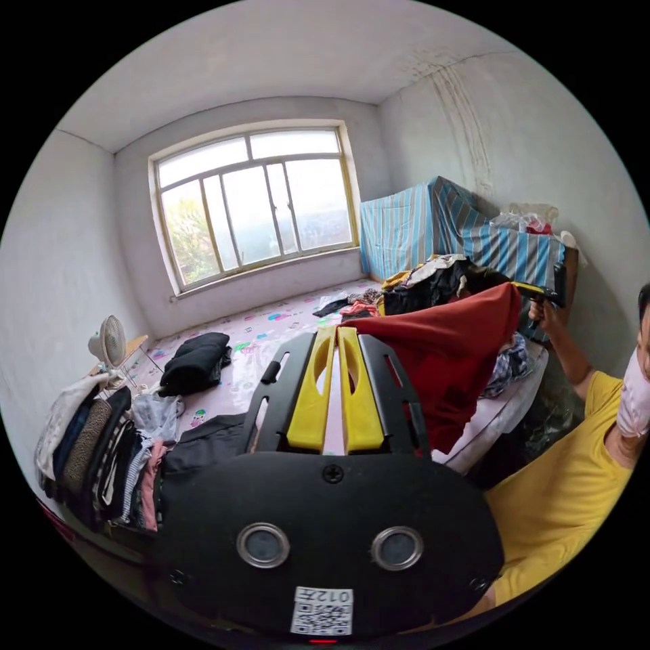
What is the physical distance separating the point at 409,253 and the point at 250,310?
2.39 m

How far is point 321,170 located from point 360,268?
190.3 cm

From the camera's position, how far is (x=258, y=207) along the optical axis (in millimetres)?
2574

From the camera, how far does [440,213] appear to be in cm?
150.4

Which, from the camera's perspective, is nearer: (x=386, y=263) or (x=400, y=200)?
(x=400, y=200)

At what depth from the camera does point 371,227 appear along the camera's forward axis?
2646 mm

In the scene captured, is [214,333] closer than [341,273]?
Yes

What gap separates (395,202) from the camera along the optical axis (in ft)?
6.54

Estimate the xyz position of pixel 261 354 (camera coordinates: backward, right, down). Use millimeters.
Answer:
(-1611, -570, 213)

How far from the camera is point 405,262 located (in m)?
2.16

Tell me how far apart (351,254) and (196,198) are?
2770 mm

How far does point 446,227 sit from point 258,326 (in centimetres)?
234.7

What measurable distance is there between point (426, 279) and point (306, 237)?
234.2 cm

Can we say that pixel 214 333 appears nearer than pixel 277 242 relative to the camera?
Yes

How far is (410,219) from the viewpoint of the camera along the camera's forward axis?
1.85 metres

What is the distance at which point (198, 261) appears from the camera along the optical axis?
251.8 cm

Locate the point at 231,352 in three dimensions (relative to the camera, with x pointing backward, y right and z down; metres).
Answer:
(-1.717, -0.929, 0.217)

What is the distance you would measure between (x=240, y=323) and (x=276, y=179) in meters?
2.37

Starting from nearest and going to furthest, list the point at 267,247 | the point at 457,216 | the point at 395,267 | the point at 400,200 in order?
the point at 457,216 < the point at 400,200 < the point at 395,267 < the point at 267,247

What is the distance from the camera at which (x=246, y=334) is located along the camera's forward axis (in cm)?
204.0

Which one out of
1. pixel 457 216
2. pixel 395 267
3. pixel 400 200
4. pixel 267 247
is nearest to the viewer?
pixel 457 216

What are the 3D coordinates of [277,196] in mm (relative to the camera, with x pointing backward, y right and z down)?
(-2590, -799, -2170)

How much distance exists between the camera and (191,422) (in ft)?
3.16
